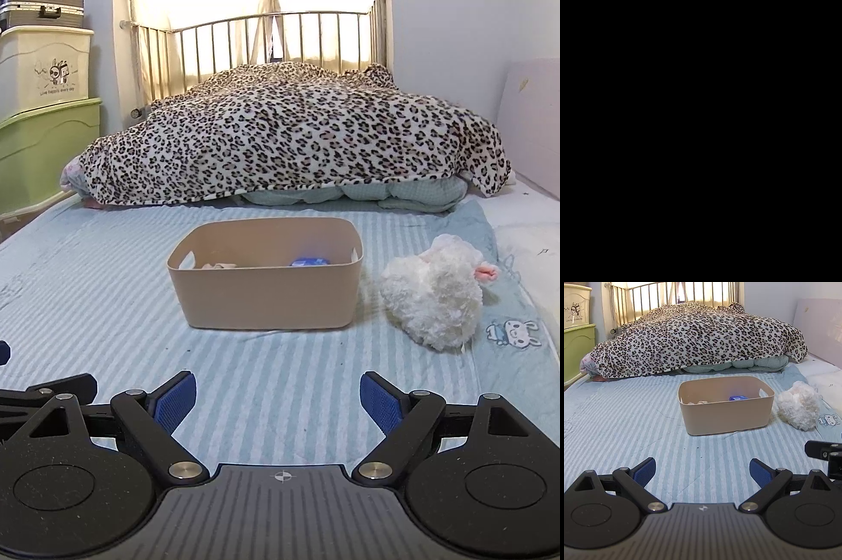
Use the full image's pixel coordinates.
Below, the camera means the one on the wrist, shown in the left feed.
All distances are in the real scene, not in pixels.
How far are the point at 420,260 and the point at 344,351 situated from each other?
0.666ft

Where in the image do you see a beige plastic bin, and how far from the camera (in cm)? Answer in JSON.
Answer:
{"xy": [268, 292], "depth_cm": 45.0}

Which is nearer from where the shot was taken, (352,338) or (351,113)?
(352,338)

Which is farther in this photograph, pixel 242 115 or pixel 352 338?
pixel 242 115

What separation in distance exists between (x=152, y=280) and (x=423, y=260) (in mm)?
525

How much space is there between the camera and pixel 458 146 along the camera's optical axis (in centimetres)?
75.2

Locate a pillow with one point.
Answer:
(559, 267)

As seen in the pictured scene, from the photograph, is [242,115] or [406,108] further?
[242,115]

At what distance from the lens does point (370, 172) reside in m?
0.842

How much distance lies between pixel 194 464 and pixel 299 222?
56.8 cm

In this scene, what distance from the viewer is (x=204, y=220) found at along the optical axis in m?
0.897

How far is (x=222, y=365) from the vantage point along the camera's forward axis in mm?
437

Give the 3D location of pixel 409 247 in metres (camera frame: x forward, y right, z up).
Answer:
(0.713, 0.304, 0.079)

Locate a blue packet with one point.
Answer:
(309,263)

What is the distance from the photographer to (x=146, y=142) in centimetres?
98.3

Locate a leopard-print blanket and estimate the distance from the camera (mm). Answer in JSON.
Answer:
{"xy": [297, 133], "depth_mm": 834}

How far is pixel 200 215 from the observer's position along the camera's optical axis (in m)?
0.928

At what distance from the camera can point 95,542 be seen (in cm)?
3.1

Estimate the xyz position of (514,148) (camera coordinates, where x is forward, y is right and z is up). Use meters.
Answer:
(1.034, 1.006, 0.592)

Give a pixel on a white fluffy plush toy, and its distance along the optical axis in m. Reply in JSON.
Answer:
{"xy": [434, 295], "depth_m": 0.413}

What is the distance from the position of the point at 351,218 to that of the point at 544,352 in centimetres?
58.9

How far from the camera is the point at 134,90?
1565 millimetres
